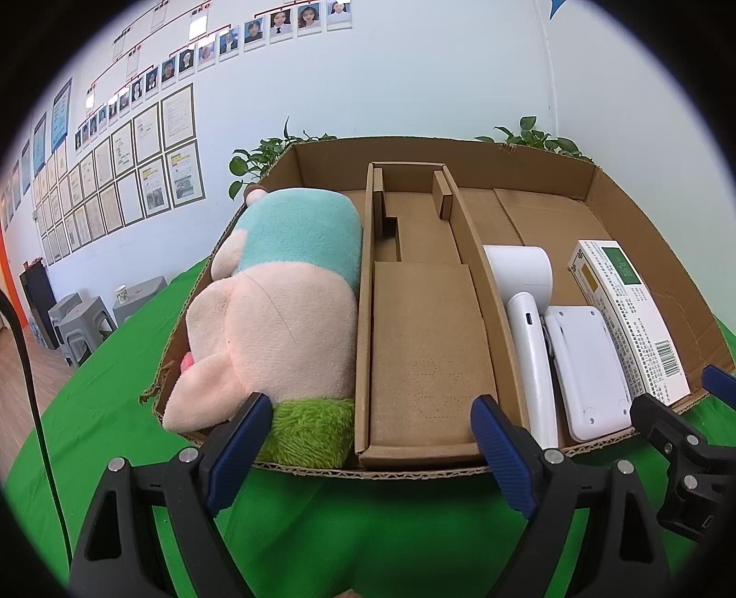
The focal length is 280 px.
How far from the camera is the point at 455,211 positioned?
0.769ft

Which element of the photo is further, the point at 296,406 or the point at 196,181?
the point at 196,181

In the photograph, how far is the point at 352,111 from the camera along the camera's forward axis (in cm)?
92.7

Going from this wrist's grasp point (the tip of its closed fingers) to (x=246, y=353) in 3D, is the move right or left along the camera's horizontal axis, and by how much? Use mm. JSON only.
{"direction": "left", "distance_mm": 54}

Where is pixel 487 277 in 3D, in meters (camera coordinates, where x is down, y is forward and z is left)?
(-0.025, 0.164, -0.073)

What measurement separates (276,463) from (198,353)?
0.212 ft

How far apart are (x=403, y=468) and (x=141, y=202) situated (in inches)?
74.87

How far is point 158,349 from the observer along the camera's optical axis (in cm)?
28.7

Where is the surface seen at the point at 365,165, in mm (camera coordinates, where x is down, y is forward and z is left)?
(-202, 334, 6)

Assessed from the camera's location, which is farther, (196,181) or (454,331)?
(196,181)

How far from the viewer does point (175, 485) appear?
5.2 cm

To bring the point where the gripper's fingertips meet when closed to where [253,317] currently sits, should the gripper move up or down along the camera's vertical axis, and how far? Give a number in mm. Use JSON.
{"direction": "up", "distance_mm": 35}

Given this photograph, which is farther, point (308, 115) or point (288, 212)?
point (308, 115)

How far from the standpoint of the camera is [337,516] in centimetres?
13.3

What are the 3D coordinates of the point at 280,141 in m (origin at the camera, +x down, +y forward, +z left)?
(-0.699, 0.922, 0.355)

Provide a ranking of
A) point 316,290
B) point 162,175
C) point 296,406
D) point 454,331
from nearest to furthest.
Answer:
point 296,406 → point 316,290 → point 454,331 → point 162,175

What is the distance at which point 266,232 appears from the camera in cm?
15.6

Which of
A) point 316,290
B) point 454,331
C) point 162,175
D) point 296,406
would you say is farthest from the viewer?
point 162,175

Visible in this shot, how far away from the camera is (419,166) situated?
10.45 inches

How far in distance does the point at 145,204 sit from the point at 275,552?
72.92 inches

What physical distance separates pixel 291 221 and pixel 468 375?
13.6 cm

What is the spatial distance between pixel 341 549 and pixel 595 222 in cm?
47.4

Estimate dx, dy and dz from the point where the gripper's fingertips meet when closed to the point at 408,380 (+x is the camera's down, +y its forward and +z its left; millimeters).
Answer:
(-3, 10, -20)

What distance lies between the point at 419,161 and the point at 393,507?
1.218 ft

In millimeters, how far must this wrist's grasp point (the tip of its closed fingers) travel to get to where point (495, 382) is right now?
67

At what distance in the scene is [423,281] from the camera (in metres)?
0.19

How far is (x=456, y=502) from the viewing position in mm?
134
